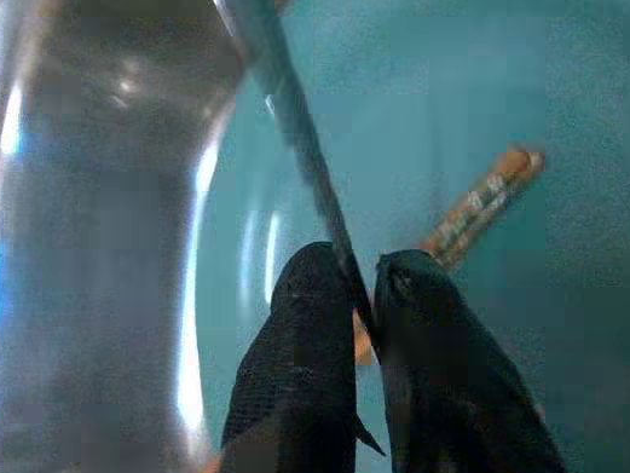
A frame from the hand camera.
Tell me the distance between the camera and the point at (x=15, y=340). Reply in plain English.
Roughly 0.299 m from the viewpoint.

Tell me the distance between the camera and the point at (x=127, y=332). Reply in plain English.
Roughly 0.333 m from the viewpoint.

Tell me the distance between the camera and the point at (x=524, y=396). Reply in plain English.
Roughly 0.065 m from the viewpoint.

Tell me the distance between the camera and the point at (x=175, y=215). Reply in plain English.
Roughly 0.352 m from the viewpoint.

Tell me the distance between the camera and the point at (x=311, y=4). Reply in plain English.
Roughly 0.184 m from the viewpoint.

